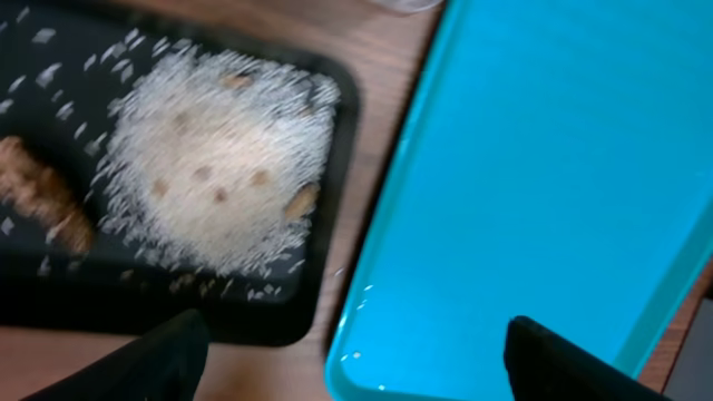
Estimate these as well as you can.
<question>Does the black tray at (x=82, y=299) lie closer than 12 cm to the tips of the claw?</question>
<answer>Nope.</answer>
<question>How far are the tips of the gripper jaws from the teal tray at (x=543, y=222), in cm?</question>
<answer>24.6</answer>
<question>How far is the brown food scrap at (x=301, y=205) from the end effector fingertips, in cm?</question>
<answer>16.1</answer>
